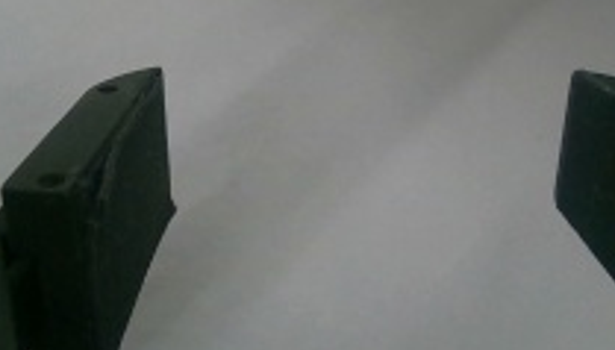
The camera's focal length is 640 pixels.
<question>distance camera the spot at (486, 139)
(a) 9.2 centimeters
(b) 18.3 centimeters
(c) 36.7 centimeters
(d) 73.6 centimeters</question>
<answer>(b)</answer>
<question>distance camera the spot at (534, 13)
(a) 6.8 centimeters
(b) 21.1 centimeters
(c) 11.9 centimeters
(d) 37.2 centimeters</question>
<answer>(b)</answer>
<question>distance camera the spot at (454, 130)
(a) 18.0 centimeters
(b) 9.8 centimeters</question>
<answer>(a)</answer>
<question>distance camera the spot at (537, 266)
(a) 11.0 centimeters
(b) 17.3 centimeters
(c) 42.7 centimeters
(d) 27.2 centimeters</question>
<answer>(b)</answer>
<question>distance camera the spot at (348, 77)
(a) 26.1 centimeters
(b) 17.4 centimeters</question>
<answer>(b)</answer>
